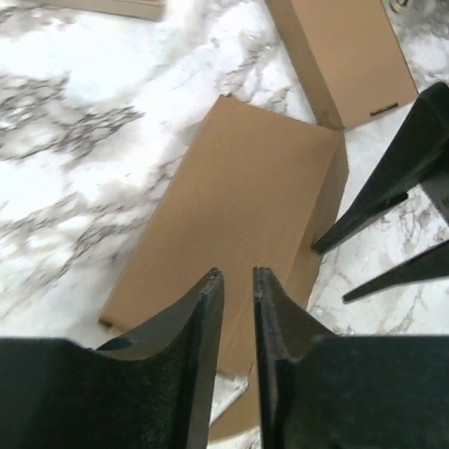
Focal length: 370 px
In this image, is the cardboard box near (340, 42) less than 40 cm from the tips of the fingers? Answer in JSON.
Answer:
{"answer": true}
